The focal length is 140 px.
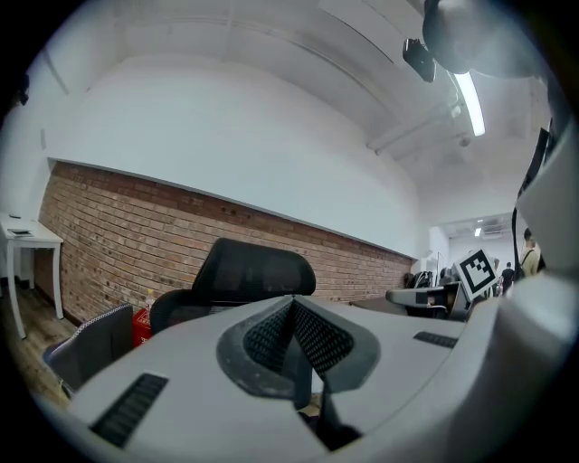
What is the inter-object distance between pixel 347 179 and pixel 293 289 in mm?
1232

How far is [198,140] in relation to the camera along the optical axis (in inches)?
28.13

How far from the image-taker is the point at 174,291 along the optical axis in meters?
0.232

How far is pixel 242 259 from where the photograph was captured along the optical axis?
0.326m

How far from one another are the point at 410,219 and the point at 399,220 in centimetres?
47.4

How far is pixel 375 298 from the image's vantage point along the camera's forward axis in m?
1.424

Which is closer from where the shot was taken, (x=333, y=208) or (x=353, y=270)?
(x=333, y=208)

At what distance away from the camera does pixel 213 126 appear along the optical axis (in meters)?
0.756

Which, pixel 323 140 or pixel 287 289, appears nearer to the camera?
pixel 287 289

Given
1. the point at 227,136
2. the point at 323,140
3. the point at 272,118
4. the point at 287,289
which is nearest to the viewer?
the point at 287,289

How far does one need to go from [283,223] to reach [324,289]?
707 millimetres

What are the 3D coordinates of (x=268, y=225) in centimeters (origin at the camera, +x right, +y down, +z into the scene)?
(-16.3, -3.5, 101.8)

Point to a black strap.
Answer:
[304,383]

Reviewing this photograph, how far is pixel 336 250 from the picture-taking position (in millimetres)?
1260

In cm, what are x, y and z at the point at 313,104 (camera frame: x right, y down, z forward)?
(26.3, -140.8, 119.0)

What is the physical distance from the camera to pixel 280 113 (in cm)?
100.0

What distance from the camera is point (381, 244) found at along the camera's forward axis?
4.566 feet

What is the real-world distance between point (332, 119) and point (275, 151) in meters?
0.962
